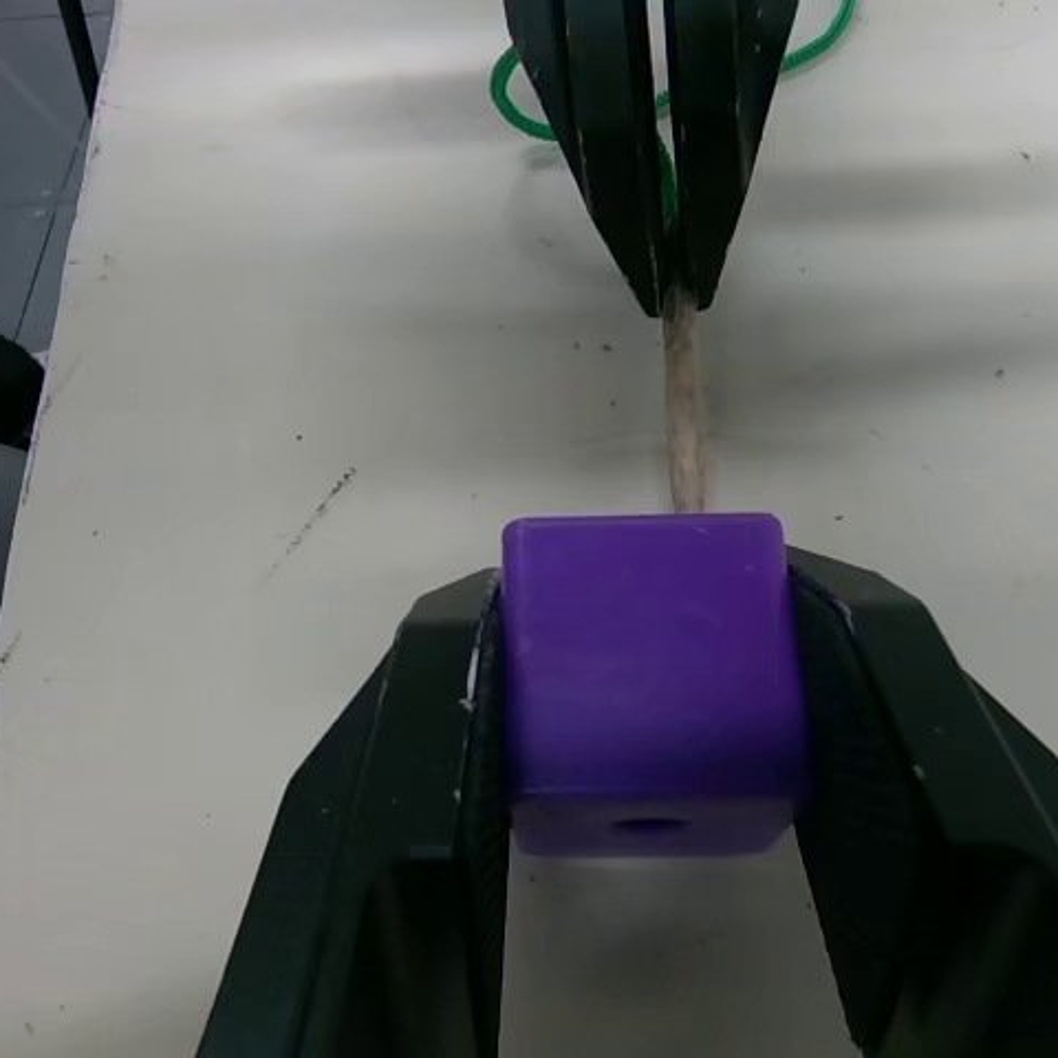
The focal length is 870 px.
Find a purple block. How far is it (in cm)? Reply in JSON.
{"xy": [655, 673], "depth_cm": 7.8}
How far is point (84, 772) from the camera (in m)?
0.103
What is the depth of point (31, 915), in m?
0.096
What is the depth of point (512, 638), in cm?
8.1
